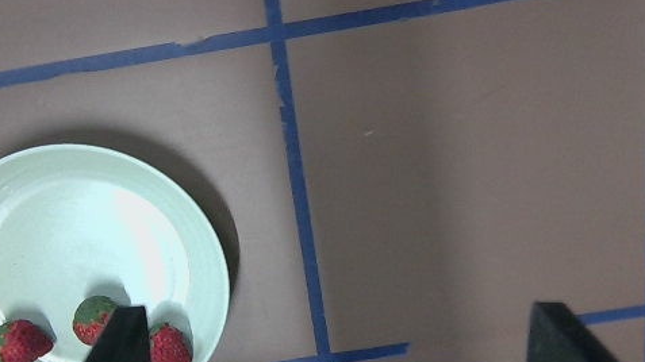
In the pointing direction, the distance still to close between the jaws and the red strawberry located at 18,342 is 234 mm.
In the eye-in-hand camera, the up/down gap between the gripper's aim and the red strawberry located at 18,342 is 132 mm down.
